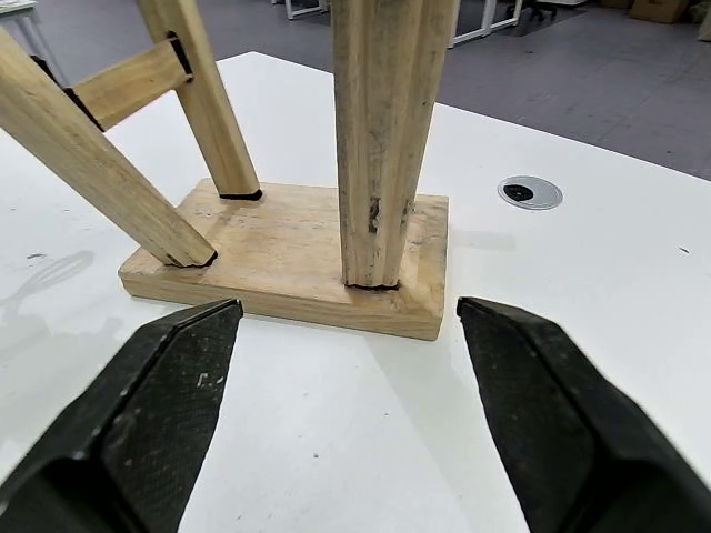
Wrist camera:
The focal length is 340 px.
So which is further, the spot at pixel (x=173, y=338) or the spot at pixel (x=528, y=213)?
The farther one is the spot at pixel (x=528, y=213).
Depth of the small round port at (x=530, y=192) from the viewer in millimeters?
Roughly 331 millimeters from the viewpoint.
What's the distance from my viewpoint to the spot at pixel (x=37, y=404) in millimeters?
210 millimeters.
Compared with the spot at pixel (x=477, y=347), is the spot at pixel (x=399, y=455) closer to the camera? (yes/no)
No.
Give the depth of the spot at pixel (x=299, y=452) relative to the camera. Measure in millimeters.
Maybe 181 millimeters.
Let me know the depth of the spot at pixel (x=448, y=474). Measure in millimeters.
The depth is 170 millimeters.
